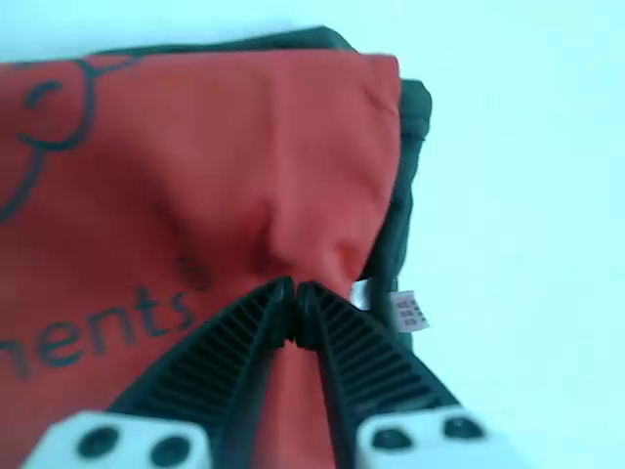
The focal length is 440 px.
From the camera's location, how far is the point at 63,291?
0.129m

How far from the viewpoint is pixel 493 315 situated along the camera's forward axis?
0.218m

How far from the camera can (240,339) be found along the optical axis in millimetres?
106

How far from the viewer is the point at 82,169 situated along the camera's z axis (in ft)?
0.411

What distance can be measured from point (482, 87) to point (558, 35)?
0.049 metres

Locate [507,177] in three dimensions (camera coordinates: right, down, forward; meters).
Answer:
(0.090, -0.028, 0.213)

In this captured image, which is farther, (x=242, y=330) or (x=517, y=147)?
(x=517, y=147)

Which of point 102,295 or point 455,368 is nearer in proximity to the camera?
point 102,295

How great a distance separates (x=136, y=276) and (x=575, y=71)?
221 millimetres

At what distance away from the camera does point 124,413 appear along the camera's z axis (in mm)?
81

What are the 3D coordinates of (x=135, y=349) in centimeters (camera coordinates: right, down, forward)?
(-5.6, 3.5, 13.5)

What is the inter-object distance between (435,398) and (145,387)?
57 mm

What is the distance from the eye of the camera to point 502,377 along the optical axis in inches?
8.76

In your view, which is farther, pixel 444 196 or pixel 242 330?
pixel 444 196

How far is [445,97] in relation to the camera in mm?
200

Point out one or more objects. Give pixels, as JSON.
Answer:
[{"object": "dark shirt", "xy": [410, 108]}]

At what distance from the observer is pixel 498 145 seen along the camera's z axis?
0.210 metres

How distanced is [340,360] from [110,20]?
145 millimetres
